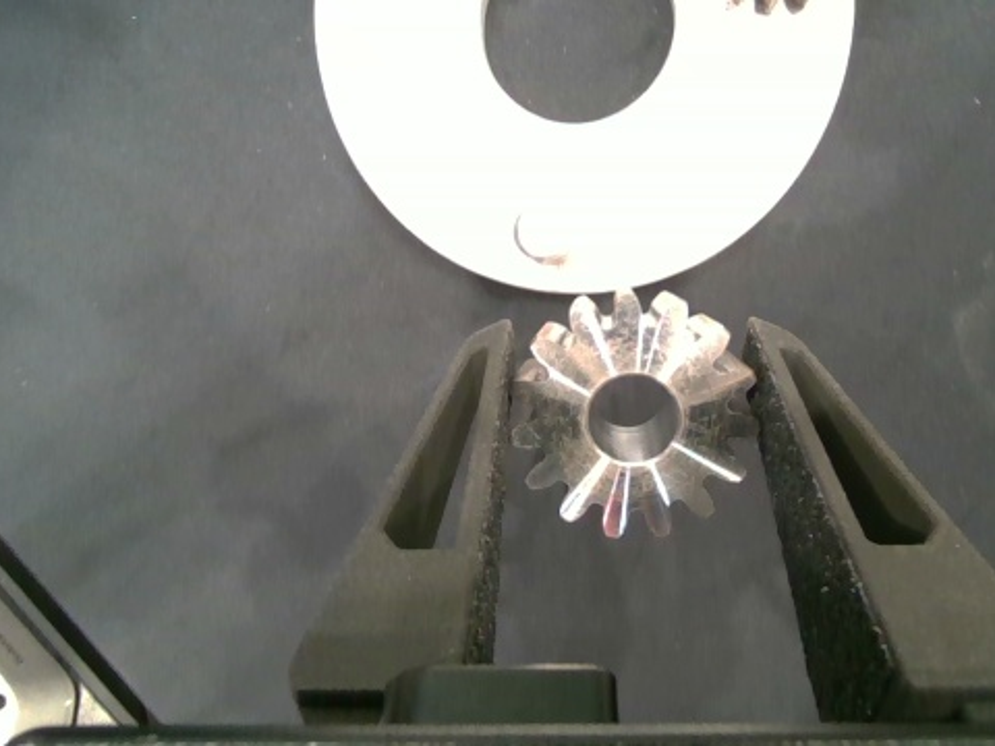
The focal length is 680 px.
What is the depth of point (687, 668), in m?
0.21
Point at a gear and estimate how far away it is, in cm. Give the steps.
Position in the image: (608, 359)
Edges: (628, 290), (637, 508)
Span in pixels = √((637 − 628)² + (508 − 290)²) = 218 px
Physical span ≈ 3.6 cm
Distance from the camera = focal length × physical span ÷ span in pixels = 680 × 3.6 ÷ 218 = 11.2 cm
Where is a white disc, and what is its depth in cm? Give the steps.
Position in the image: (571, 208)
Edges: (345, 146), (815, 146)
Span in pixels = 815 − 345 = 470 px
Physical span ≈ 12.3 cm
Distance from the camera = focal length × physical span ÷ span in pixels = 680 × 12.3 ÷ 470 = 17.8 cm
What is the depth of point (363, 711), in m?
0.06
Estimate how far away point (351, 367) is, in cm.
20.0
